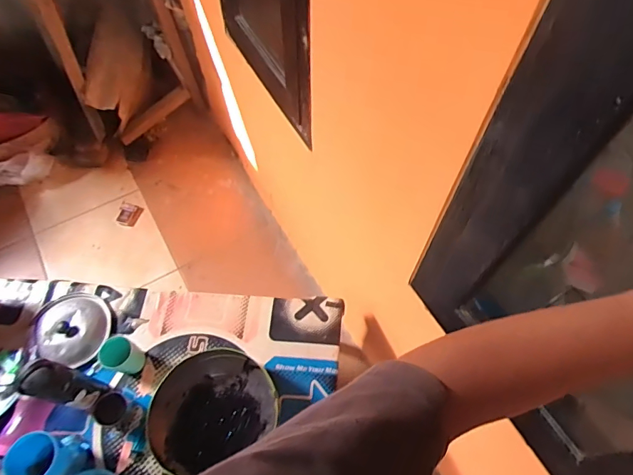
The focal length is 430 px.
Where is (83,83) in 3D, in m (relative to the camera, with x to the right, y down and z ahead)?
(-0.826, -0.546, 1.587)

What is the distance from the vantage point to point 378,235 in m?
1.274

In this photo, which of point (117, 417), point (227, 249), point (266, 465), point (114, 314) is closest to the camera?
point (266, 465)

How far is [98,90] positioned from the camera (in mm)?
1602

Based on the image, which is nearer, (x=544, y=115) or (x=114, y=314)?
(x=544, y=115)

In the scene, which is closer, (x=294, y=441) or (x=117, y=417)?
(x=294, y=441)

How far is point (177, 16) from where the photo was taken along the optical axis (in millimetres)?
1642

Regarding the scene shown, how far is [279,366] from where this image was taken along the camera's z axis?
102.7cm

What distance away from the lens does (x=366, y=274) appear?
131.7 centimetres

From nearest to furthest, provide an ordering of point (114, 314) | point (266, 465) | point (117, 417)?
point (266, 465)
point (117, 417)
point (114, 314)

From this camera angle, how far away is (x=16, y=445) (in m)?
0.867

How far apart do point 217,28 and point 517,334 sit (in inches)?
49.35

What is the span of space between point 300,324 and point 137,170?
1.199 m

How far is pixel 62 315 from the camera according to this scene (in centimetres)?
109.1

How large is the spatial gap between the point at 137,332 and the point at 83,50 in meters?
1.217

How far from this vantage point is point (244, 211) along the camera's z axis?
1795 mm

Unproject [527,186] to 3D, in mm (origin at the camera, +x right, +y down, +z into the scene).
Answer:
(226, -55, 448)

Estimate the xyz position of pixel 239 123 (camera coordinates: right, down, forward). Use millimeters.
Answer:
(-278, -415, 1585)

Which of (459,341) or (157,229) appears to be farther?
(157,229)

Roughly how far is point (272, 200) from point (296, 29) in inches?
38.15

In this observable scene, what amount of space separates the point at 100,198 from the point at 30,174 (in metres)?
0.254

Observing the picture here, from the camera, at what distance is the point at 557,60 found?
35.7 centimetres

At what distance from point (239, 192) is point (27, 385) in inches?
44.45
